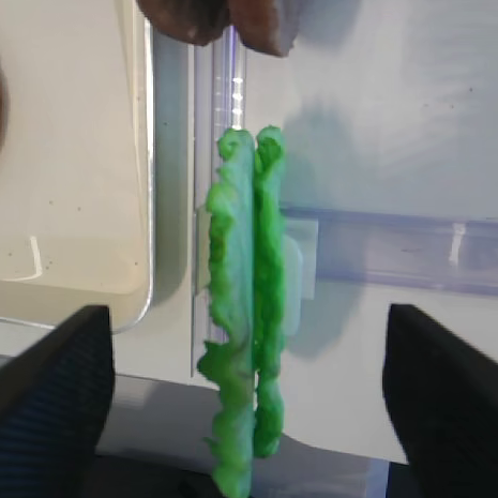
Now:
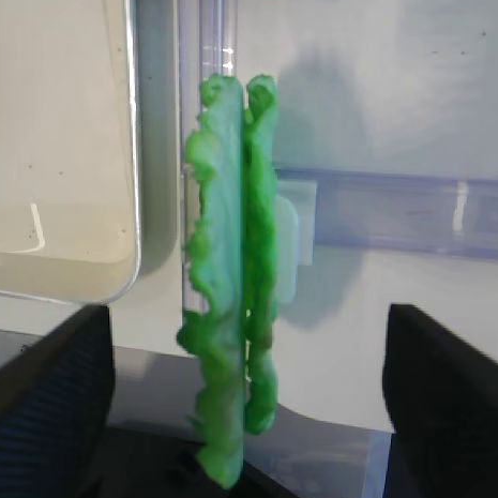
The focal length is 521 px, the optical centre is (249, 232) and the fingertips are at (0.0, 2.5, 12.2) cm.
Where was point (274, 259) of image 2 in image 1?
[283, 295]
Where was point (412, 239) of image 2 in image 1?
[409, 275]
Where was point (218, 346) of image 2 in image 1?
[234, 374]
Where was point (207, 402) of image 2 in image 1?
[223, 424]
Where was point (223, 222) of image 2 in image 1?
[239, 263]
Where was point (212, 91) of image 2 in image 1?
[229, 147]
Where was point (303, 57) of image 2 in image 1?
[306, 107]
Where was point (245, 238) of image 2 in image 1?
[256, 276]
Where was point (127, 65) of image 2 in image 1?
[147, 113]
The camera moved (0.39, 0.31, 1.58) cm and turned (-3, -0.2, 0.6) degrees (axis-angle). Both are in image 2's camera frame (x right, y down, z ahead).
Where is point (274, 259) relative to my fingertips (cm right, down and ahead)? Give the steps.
Match in image 1: (283, 295)
Lens distortion: small
With the camera's turn undone = (283, 295) rotated by (3, 0.2, -0.6) degrees = (285, 267)
Shift in x = 285 - 274 = 11 px
Pixels from centre = 285 - 249 = 36 px
Depth = (focal length * move right - pixels from centre * move ahead) / shift = (521 * 0.39 - 36 * 1.58) / 11 = (203.19 - 56.88) / 11 = 146.31 / 11 = 13.3 cm
Right of the camera = (x - centre x) * depth / focal length = (274 - 249) * 13.3 / 521 = 0.6 cm
Down from the camera = (y - centre y) * depth / focal length = (259 - 232) * 13.3 / 521 = 0.7 cm
From the fingertips = (right, down, depth) - fingertips = (0.6, 0.7, 13.3) - (0.0, 2.5, 12.2) = (0.6, -1.8, 1.1) cm
Would closing now pinch that exact spot? no
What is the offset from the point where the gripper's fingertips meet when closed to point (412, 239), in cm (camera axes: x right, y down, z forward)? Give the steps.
Match in image 1: (409, 275)
Lens distortion: small
With the camera's turn undone = (409, 275) rotated by (3, 0.2, -0.6) degrees = (411, 246)
Shift in y = 246 - 239 = 7 px, too small to triangulate
Depth by eye ~ 22.6 cm
Right of the camera = (x - centre x) * depth / focal length = (412 - 249) * 22.6 / 521 = 7.1 cm
Down from the camera = (y - centre y) * depth / focal length = (239 - 232) * 22.6 / 521 = 0.3 cm
From the fingertips = (right, down, depth) - fingertips = (7.1, 0.3, 22.6) - (0.0, 2.5, 12.2) = (7.1, -2.2, 10.4) cm
Would closing now pinch that exact spot? no
